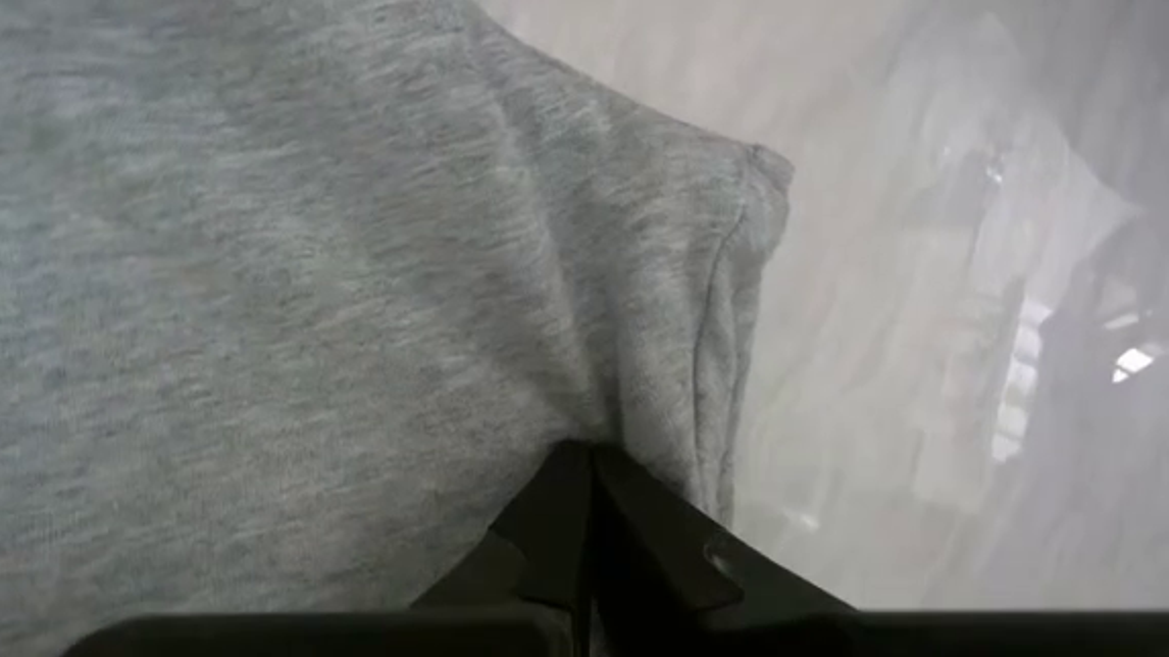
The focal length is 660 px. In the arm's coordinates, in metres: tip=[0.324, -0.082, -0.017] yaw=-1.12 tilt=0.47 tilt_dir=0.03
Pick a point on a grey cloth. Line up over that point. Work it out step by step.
Grey cloth: pixel (296, 256)
Spot straight below the gripper: (583, 480)
Gap right in the picture ≈ -0.045 m
Gap up in the picture ≈ 0.033 m
Picture right, in the arm's axes = (cos(yaw), sin(yaw)) = (cos(-1.12), sin(-1.12)) = (0.436, -0.900)
Picture up, in the arm's axes = (-sin(yaw), cos(yaw)) = (0.900, 0.436)
Move = gap right * picture right + gap up * picture up = -0.045 * (0.436, -0.900) + 0.033 * (0.900, 0.436) = (0.010, 0.055) m
New position = tip + move = (0.324, -0.082) + (0.010, 0.055) = (0.334, -0.027) m
Length of the move = sqrt(0.010^2 + 0.055^2) = 0.056 m
Lined up before moving (within 0.02 m)? 0.056 >= 0.02, so no
